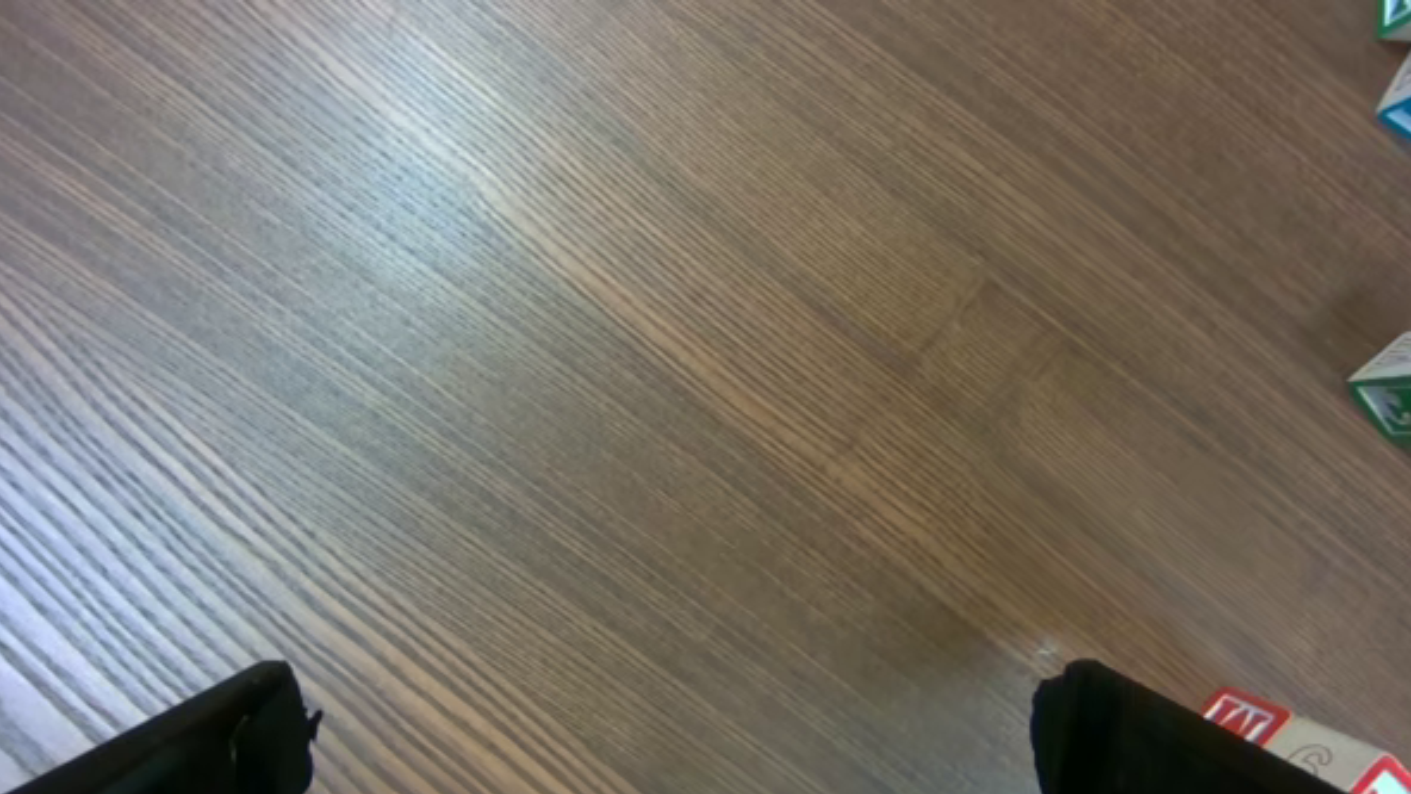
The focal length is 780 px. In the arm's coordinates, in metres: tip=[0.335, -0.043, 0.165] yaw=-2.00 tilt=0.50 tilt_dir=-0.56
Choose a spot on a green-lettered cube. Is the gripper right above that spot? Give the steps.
Green-lettered cube: pixel (1400, 382)
Where the gripper would land: (646, 545)
Error right in the image ≈ 0.265 m
Error up in the image ≈ 0.060 m
Image right, in the arm's axes = (cos(yaw), sin(yaw)) = (cos(-2.00), sin(-2.00)) = (-0.416, -0.909)
Image up, in the arm's axes = (-sin(yaw), cos(yaw)) = (0.909, -0.416)
Move = error right × image right + error up × image up = 0.265 × (-0.416, -0.909) + 0.060 × (0.909, -0.416) = (-0.056, -0.266) m
Target = tip + move = (0.335, -0.043) + (-0.056, -0.266) = (0.279, -0.309) m
Length of the move = √((-0.056)² + (-0.266)²) = 0.272 m
Lined up (within 0.02 m)? 0.272 ≥ 0.02, so no
